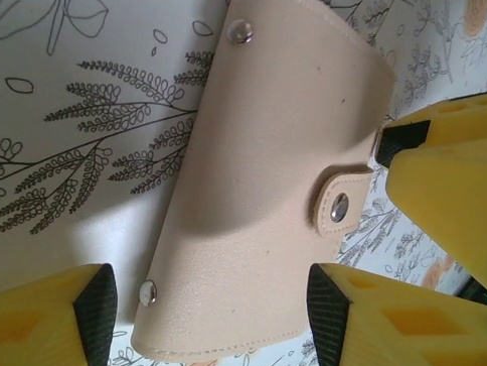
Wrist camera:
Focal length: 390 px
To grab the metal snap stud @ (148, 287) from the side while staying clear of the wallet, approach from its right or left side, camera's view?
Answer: left
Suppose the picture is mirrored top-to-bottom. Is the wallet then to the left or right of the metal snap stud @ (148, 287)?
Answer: right
